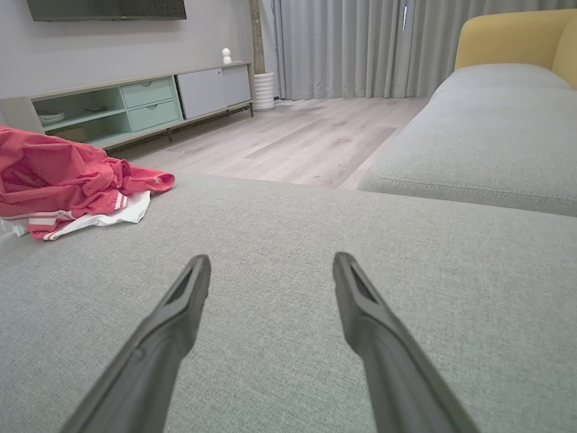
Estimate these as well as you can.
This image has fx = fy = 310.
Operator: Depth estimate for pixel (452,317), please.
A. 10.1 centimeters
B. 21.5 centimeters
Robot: B
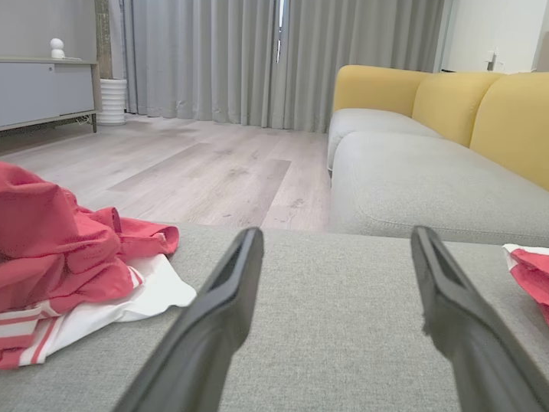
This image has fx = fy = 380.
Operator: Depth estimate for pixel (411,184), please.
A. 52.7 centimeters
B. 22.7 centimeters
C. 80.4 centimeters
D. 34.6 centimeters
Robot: C
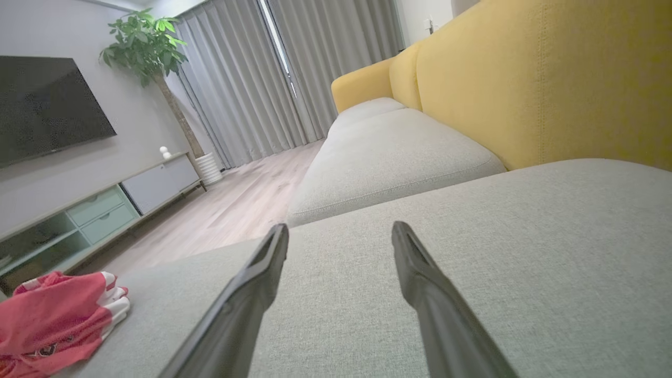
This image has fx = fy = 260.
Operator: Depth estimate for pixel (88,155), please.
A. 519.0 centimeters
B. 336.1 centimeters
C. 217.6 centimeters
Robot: C
